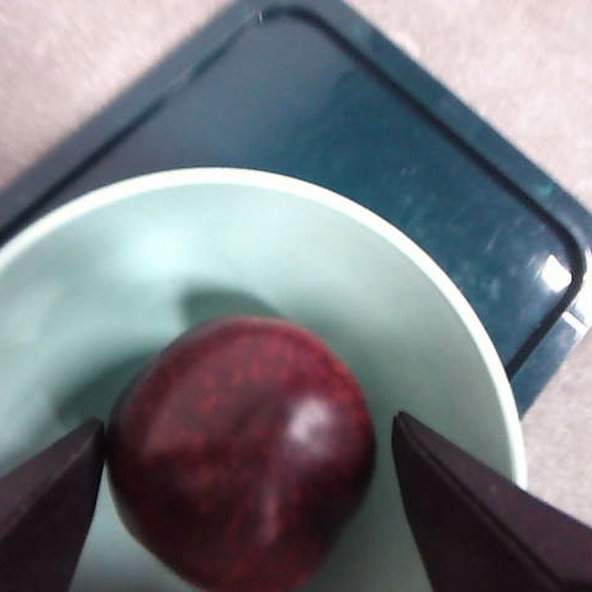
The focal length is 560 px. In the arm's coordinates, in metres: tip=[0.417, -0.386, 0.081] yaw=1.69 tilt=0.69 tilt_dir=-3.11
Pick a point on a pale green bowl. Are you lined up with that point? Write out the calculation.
Pale green bowl: pixel (43, 320)
Where the gripper would land if lowered straight down: (255, 431)
Error right in the picture: about -0.050 m
Error up in the picture: about 0.026 m
Picture right, in the arm's axes = (cos(yaw), sin(yaw)) = (cos(1.69), sin(1.69)) = (-0.119, 0.993)
Picture up, in the arm's axes = (-sin(yaw), cos(yaw)) = (-0.993, -0.119)
Move = error right * picture right + error up * picture up = -0.050 * (-0.119, 0.993) + 0.026 * (-0.993, -0.119) = (-0.020, -0.053) m
New position = tip + move = (0.417, -0.386) + (-0.020, -0.053) = (0.397, -0.439) m
Length of the move = sqrt((-0.020)^2 + (-0.053)^2) = 0.057 m
Lined up (within 0.02 m)? 0.057 >= 0.02, so no
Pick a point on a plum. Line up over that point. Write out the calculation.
Plum: pixel (242, 452)
Where the gripper would land if lowered straight down: (255, 431)
Error right in the picture: about -0.005 m
Error up in the picture: about -0.005 m
Picture right, in the arm's axes = (cos(yaw), sin(yaw)) = (cos(1.69), sin(1.69)) = (-0.119, 0.993)
Picture up, in the arm's axes = (-sin(yaw), cos(yaw)) = (-0.993, -0.119)
Move = error right * picture right + error up * picture up = -0.005 * (-0.119, 0.993) + (-0.005) * (-0.993, -0.119) = (0.006, -0.004) m
New position = tip + move = (0.417, -0.386) + (0.006, -0.004) = (0.423, -0.390) m
Length of the move = sqrt(0.006^2 + (-0.004)^2) = 0.007 m
Lined up already (within 0.02 m)? 0.007 < 0.02, so yes
